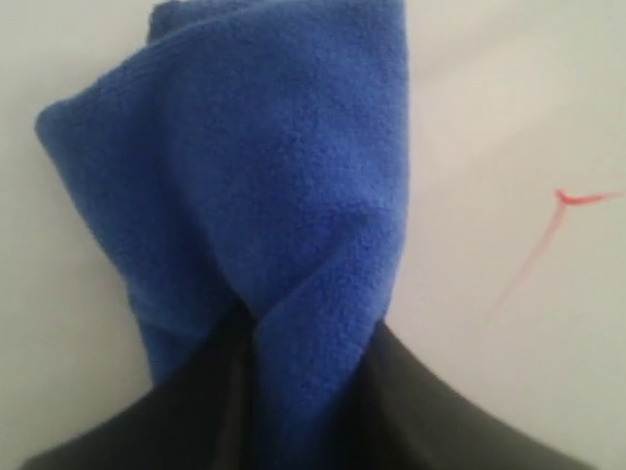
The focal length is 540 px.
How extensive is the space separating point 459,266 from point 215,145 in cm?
9.1

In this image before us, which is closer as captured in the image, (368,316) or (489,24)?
(368,316)

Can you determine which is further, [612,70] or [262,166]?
[612,70]

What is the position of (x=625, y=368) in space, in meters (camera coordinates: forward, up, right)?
(0.175, -0.042, 0.099)

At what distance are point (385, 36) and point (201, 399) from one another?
7.8cm

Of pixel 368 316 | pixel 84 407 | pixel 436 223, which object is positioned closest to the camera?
pixel 368 316

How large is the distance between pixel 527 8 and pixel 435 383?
0.15m

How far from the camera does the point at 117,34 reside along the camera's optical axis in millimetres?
145

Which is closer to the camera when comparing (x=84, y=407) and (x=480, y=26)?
(x=84, y=407)

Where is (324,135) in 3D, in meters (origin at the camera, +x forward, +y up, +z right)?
(0.102, 0.019, 0.002)

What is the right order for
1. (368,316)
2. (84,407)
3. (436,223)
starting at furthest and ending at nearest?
(436,223) > (84,407) > (368,316)

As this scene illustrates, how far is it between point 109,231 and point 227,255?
2.9 centimetres

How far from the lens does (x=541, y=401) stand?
165 mm

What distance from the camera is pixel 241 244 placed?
0.346ft

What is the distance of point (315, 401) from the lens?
0.302 feet

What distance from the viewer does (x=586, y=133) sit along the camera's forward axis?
0.18 m

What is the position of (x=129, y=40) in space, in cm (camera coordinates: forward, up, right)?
(14.6, 5.3, -5.0)

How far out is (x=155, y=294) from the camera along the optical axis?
0.393 ft

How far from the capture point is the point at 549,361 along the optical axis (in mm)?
168

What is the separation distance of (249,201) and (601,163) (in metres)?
0.14

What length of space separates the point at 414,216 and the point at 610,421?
0.290 ft

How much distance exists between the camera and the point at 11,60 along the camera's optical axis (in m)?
0.14

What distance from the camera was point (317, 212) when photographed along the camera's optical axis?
10.0 cm
